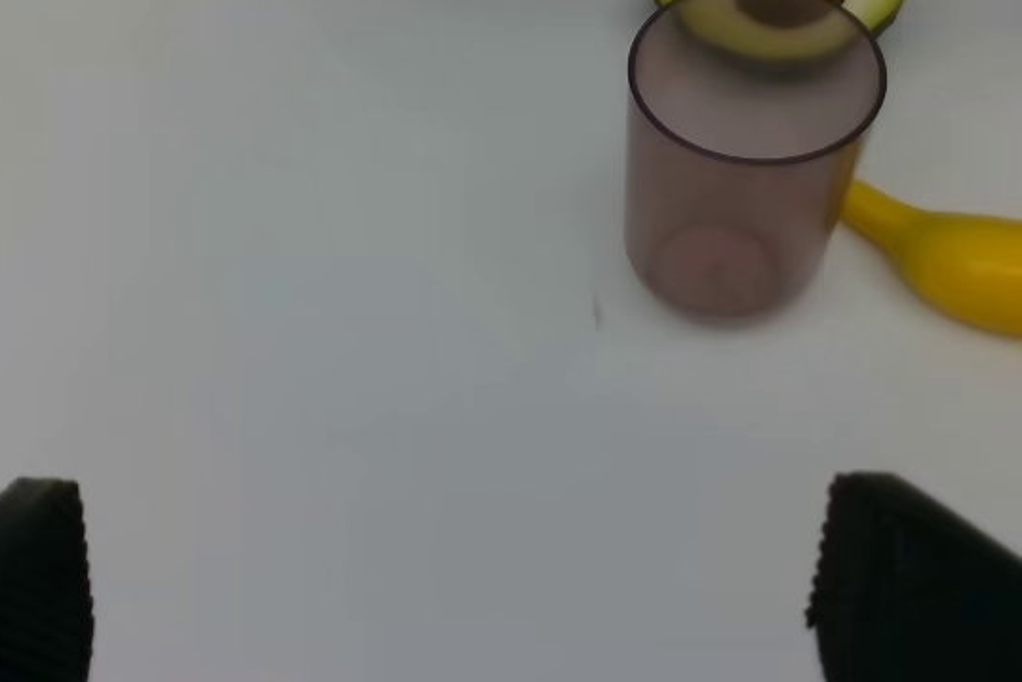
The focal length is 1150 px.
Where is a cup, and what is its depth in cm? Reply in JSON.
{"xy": [750, 160], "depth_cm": 29.5}
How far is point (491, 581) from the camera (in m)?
0.328
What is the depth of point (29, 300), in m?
0.392
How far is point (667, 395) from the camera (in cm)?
35.8
